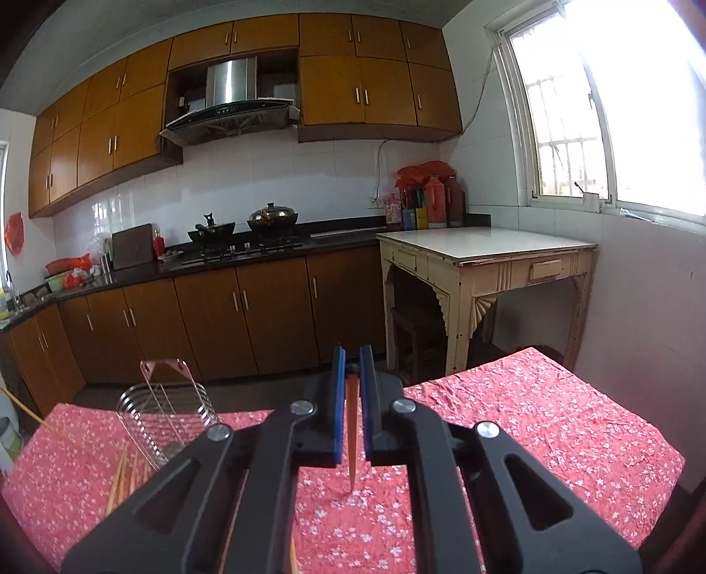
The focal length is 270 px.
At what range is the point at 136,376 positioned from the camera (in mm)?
1278

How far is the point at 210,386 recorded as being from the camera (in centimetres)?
142.9

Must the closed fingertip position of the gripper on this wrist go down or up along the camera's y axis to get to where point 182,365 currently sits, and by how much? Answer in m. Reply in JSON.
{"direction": "down", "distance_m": 0.061}

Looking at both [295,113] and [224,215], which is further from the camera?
[224,215]

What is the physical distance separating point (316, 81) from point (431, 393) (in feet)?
5.514

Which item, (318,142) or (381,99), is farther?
(318,142)

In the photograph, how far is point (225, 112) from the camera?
1159mm

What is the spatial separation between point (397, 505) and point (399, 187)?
1886 millimetres

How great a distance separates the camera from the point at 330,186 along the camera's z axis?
71.49 inches

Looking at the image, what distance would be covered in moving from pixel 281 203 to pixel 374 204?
0.669 m

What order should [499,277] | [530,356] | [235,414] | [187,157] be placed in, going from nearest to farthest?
[235,414] < [530,356] < [499,277] < [187,157]

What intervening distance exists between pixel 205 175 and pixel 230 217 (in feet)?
1.214

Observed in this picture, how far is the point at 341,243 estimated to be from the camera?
4.532ft

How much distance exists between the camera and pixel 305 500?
253 millimetres

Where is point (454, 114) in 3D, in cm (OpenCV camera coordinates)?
(71.0, -120.7, 150.4)

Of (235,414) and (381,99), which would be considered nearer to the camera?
(235,414)

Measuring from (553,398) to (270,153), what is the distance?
6.430 feet

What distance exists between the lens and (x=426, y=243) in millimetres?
944

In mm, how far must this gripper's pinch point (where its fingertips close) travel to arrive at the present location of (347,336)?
1425

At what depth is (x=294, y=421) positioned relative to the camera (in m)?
0.071

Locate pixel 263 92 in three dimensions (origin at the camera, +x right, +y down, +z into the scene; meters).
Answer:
(-0.640, -1.407, 1.508)

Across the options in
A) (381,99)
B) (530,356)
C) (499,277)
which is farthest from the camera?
(381,99)

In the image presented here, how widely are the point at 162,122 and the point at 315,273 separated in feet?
4.513

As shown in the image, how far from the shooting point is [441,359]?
1260mm

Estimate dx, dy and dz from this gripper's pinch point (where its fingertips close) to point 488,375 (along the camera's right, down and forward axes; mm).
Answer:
(268, 134, 337)

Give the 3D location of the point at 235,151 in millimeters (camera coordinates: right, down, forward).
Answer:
(-814, -956, 1596)

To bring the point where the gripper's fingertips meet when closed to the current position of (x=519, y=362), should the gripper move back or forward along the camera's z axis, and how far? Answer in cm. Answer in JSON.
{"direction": "forward", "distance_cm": 35.9}
